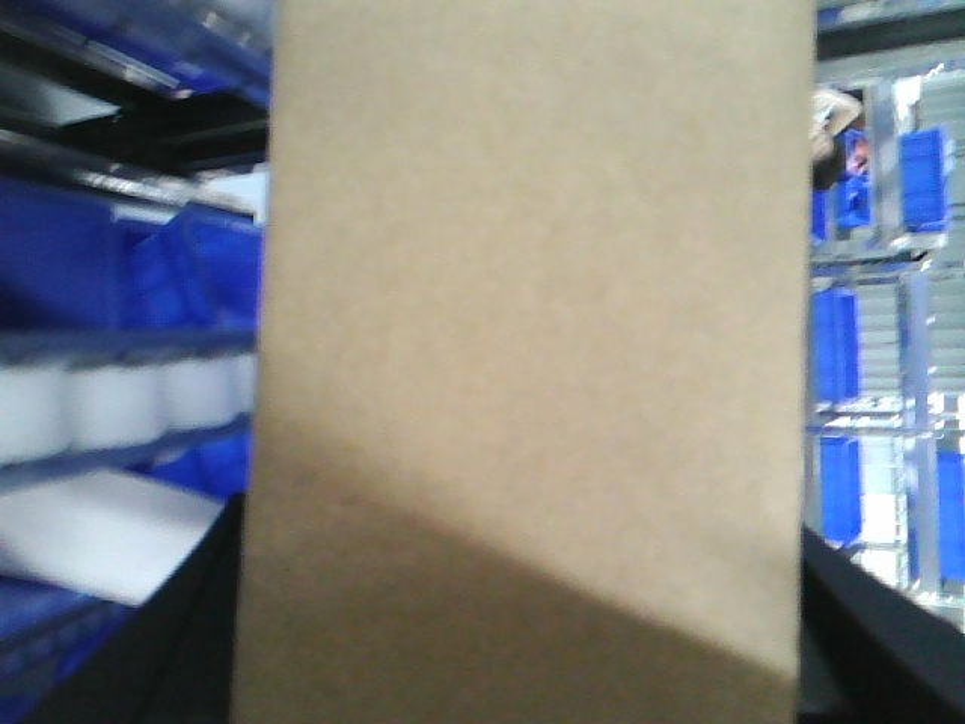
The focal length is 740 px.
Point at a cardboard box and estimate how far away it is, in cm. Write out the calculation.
Location: (528, 302)
Edges: (259, 355), (803, 368)
Size in pixels = sqrt((803 - 259)**2 + (368 - 355)**2) = 544 px
Physical size ~ 5.7 cm
Depth = focal length * physical size / size in pixels = 740 * 5.7 / 544 = 7.8 cm
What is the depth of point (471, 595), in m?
0.078
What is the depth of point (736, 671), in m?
0.076
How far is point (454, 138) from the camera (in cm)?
8.0
